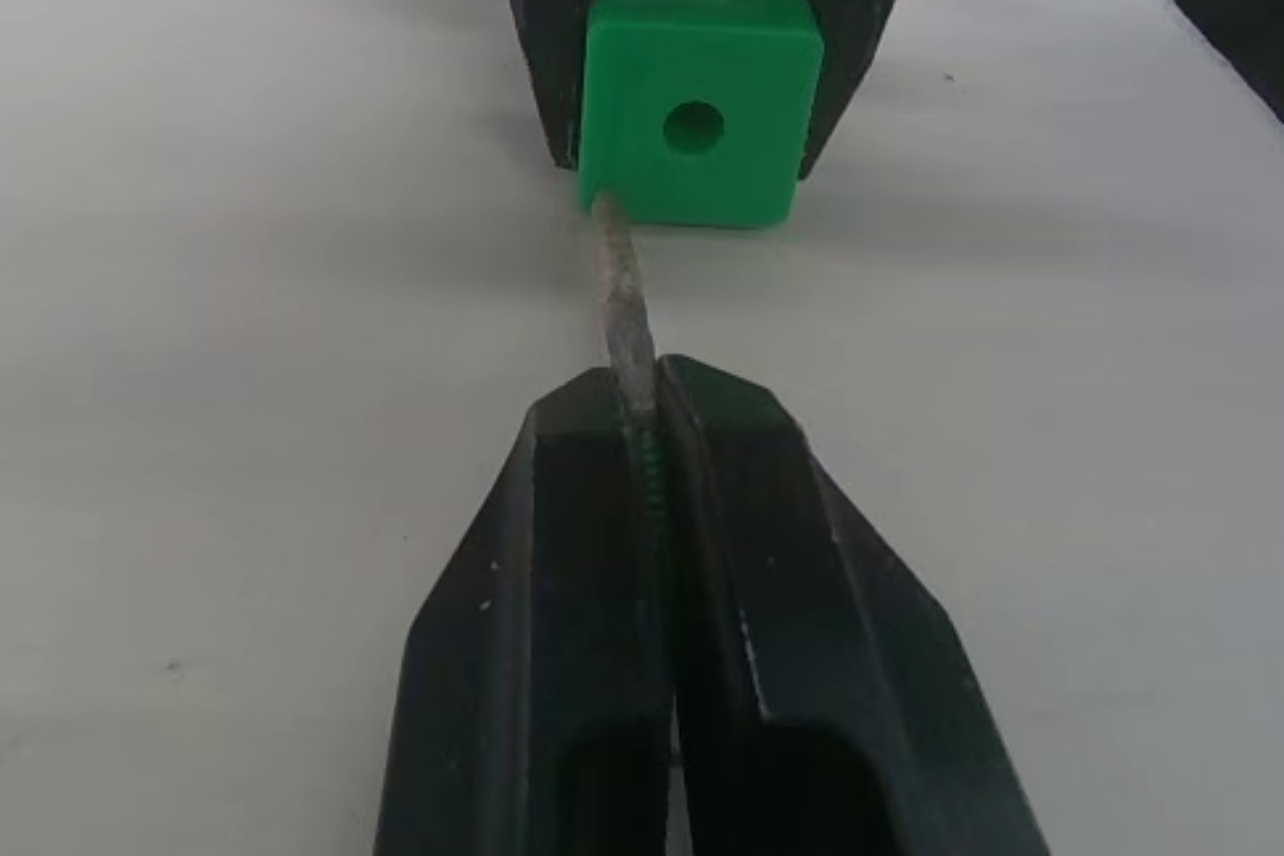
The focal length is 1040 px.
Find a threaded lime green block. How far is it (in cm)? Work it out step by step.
Location: (701, 27)
Edge pixels: (584, 76), (811, 92)
Span in pixels = sqrt((811 - 584)^2 + (92 - 76)^2) = 228 px
Actual span: about 2.7 cm
Depth = focal length * actual span / span in pixels = 1040 * 2.7 / 228 = 12.3 cm
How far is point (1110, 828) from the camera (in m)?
0.083
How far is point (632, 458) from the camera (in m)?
0.078
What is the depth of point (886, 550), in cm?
7.0
